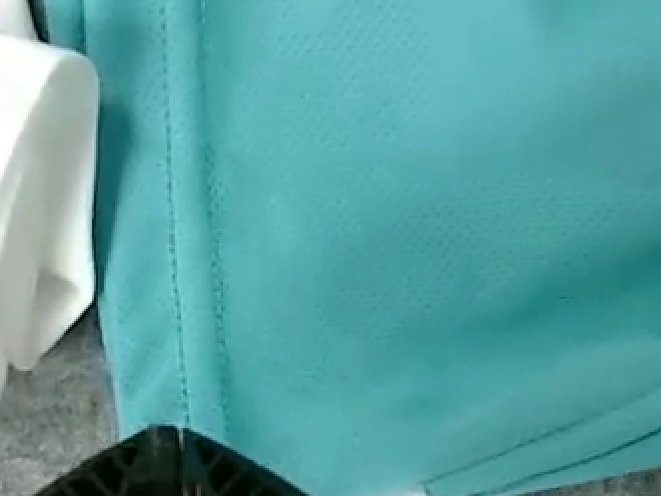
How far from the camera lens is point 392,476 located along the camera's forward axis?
0.166 metres

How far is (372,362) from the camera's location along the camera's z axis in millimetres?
164

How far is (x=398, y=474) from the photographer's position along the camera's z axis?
16.6 centimetres

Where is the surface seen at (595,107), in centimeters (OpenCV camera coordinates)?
(4.3, -2.3, 15.8)

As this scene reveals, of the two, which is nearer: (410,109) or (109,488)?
(109,488)

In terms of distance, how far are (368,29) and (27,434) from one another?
9.4cm

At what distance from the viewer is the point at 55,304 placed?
147mm

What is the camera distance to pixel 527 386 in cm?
16.5

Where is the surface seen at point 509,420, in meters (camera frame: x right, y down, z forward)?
(0.031, 0.031, 0.165)

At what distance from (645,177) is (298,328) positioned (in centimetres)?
6.3

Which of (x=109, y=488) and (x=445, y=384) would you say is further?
(x=445, y=384)

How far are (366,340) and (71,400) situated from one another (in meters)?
0.055

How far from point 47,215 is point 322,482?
2.76 inches

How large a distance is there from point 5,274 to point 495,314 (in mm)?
83

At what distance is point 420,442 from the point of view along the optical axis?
165 mm

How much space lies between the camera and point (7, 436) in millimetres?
163

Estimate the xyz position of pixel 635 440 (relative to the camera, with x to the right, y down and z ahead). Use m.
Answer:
(0.052, 0.034, 0.165)

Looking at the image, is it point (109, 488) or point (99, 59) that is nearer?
point (109, 488)

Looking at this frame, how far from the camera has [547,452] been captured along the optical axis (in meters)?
0.165

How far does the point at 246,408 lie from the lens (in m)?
0.164
